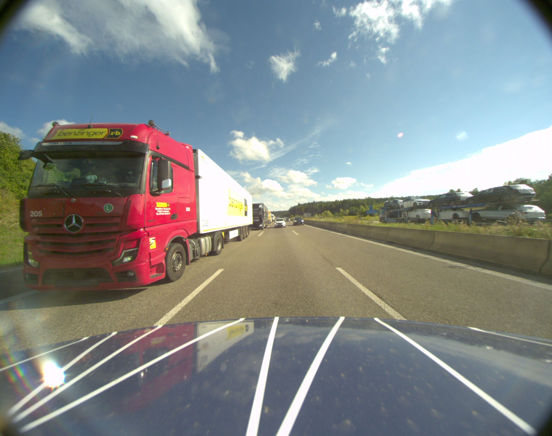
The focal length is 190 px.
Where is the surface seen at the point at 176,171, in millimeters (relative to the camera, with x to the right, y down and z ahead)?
(-2668, -1285, 5114)

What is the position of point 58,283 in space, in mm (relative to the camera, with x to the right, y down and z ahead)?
(-4325, 1243, 3843)

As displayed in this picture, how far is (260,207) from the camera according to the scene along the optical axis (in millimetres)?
27191

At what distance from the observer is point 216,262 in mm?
7827

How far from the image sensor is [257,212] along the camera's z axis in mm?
29040

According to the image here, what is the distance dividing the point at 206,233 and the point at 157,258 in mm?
2737

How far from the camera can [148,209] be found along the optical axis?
4067 mm

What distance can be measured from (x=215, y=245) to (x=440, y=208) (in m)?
28.3

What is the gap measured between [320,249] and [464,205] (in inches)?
750

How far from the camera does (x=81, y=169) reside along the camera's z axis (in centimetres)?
498

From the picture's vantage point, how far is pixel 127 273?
12.1ft

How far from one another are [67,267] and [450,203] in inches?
1123

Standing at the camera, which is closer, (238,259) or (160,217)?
(160,217)

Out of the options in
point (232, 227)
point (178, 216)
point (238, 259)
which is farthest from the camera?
point (232, 227)

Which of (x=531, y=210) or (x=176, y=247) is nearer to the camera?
(x=531, y=210)

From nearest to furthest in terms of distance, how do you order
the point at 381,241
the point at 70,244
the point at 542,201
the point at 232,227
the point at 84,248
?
1. the point at 542,201
2. the point at 84,248
3. the point at 70,244
4. the point at 232,227
5. the point at 381,241

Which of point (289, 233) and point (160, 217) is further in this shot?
point (289, 233)

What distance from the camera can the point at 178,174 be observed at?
524 centimetres

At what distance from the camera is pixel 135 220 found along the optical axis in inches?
148

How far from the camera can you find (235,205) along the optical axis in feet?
38.8

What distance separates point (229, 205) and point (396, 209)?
1146 inches

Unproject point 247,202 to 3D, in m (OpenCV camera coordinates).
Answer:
(-2.54, -1.50, 16.59)

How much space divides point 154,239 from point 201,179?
10.1 ft
